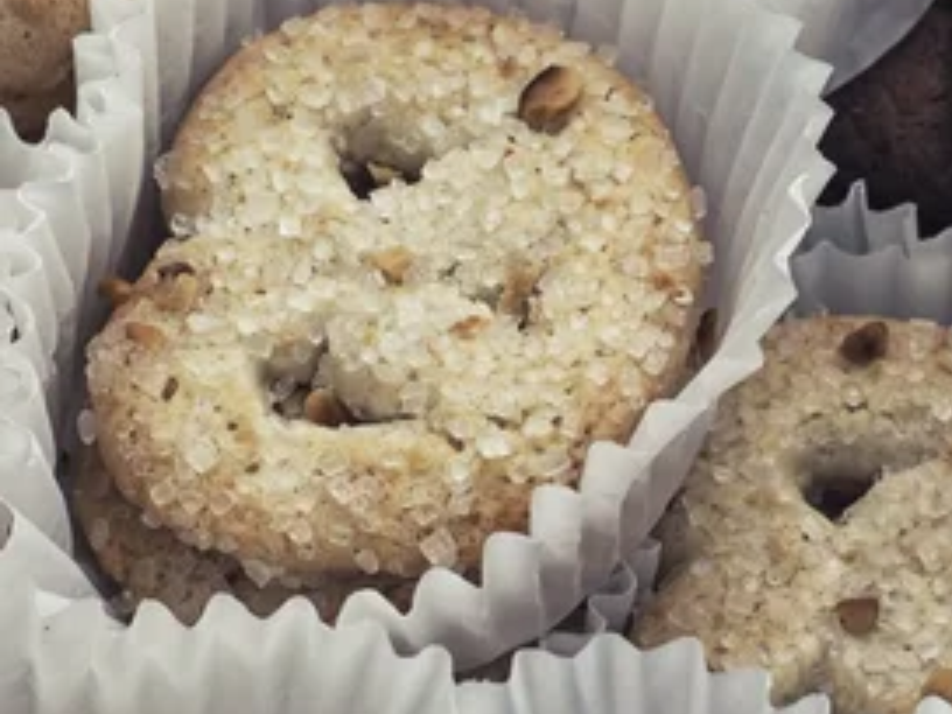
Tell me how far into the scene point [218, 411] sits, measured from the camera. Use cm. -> Approximately 37.2 centimeters.
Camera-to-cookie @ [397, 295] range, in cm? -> That's 37.9 centimeters.
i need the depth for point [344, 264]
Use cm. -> I'd estimate 38.2 centimeters.
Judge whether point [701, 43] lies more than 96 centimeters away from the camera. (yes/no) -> no
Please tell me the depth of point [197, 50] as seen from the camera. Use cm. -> About 39.9 centimeters from the camera.
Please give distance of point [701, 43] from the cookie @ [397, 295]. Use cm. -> About 3.4 centimeters, straight-line.
